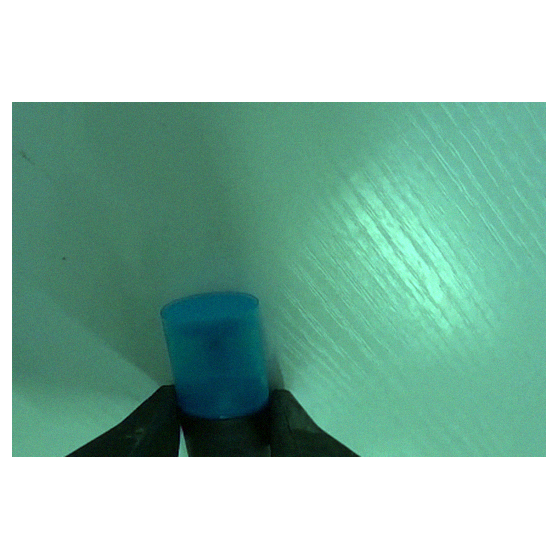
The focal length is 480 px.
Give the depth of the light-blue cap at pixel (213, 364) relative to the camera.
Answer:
12.4cm.
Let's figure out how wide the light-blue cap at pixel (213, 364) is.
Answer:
2.6cm.
